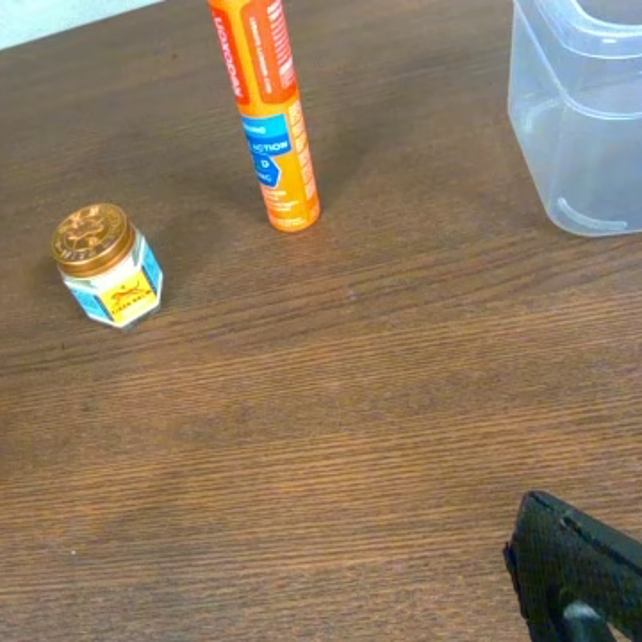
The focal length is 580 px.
How much do the fingers need to go left or right to get in line with the orange tube in mm? Format: JSON Use signs: + is right.
Answer:
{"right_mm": 13}
I need the approach-axis distance from the fingertips to the jar. Use mm. Format: JSON
Answer:
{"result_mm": 176}
If the gripper moves 300 millimeters in the direction it points, is it still short of the orange tube, or not? Format: JSON
Answer:
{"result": false}
Check the wrist cam and decide if the hand goes up or down to aim at the orange tube. Format: JSON
Answer:
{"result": "up"}
Determine whether the jar is positioned to the right of the gripper in the frame. Format: JSON
Answer:
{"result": false}
